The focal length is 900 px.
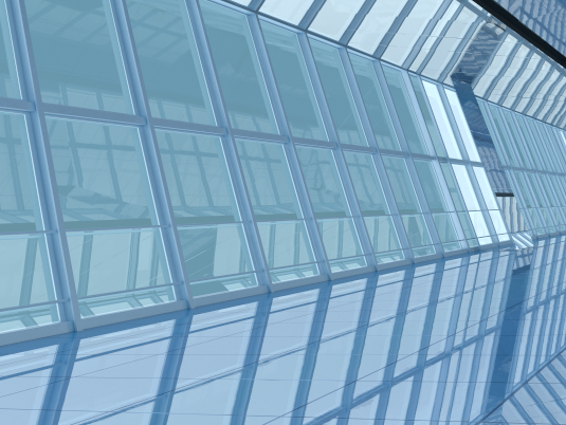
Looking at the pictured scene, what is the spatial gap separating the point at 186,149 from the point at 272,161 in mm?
4835

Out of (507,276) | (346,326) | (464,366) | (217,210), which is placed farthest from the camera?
(217,210)

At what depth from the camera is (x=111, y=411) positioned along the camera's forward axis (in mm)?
5372

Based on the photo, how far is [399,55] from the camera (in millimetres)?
19469

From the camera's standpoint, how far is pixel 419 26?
1455 centimetres

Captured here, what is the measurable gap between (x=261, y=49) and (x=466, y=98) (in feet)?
30.7

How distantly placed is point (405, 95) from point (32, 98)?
32.6 m

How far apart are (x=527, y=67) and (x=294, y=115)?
817 inches

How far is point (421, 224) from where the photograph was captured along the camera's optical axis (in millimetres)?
37645

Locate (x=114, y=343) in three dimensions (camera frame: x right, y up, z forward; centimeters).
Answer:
(-140, -102, 848)

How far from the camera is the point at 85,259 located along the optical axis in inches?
1747

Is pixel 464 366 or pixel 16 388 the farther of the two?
pixel 16 388

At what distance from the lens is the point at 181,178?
41.0m

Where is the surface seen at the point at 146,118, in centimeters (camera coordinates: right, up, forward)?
(-173, 119, 1179)

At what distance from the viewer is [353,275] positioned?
1591 centimetres

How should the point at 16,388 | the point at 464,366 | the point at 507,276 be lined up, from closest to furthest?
the point at 464,366
the point at 16,388
the point at 507,276

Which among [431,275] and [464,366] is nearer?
[464,366]

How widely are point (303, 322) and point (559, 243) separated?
1674 centimetres

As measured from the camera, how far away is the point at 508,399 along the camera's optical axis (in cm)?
492

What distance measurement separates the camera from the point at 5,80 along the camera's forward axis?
158ft

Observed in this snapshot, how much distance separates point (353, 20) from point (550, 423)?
1133 cm

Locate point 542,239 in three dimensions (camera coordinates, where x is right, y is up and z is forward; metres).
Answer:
(7.92, -0.85, 28.29)

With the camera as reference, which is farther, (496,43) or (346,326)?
(496,43)
